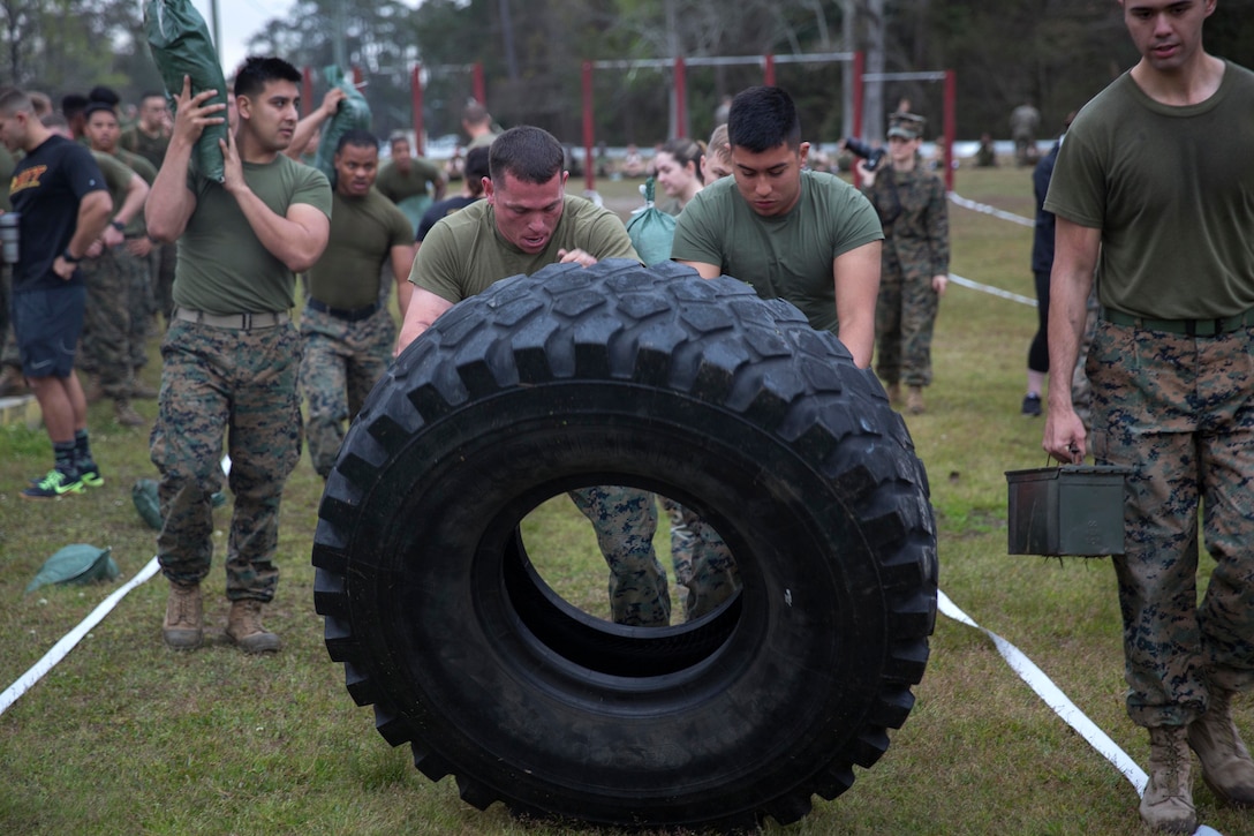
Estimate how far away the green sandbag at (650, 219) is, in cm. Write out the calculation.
Opposite edges: (653, 177), (648, 266)
True span ≈ 38.3 cm
Span in the image = √((653 − 648)² + (266 − 177)²) = 89 px
Focal length ≈ 1260 px
Distance = focal length × true span / span in the image = 1260 × 38.3 / 89 = 542.2 cm
